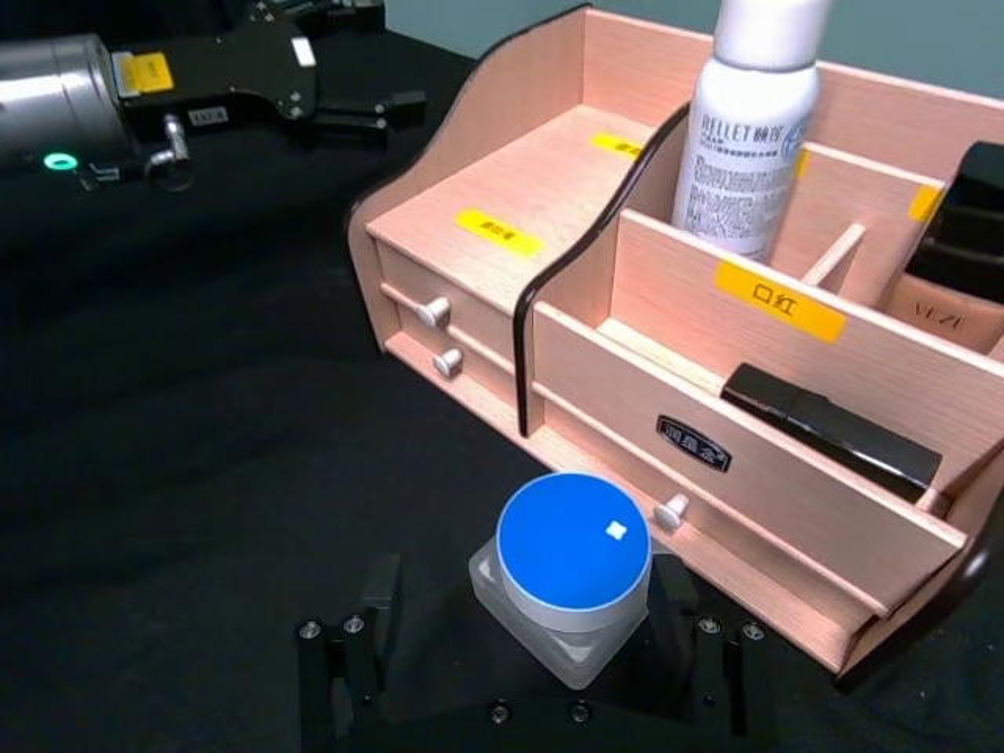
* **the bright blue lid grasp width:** 5.3 cm.
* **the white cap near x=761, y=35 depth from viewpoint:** 20.0 cm.
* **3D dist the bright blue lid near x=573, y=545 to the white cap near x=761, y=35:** 18.1 cm.
